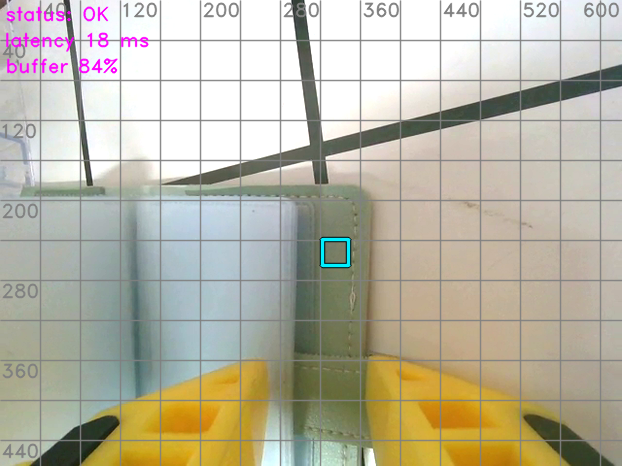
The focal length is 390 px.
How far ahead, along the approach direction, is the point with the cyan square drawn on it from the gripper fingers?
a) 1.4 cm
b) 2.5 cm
a
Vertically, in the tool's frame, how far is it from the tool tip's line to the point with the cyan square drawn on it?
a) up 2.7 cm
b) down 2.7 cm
a
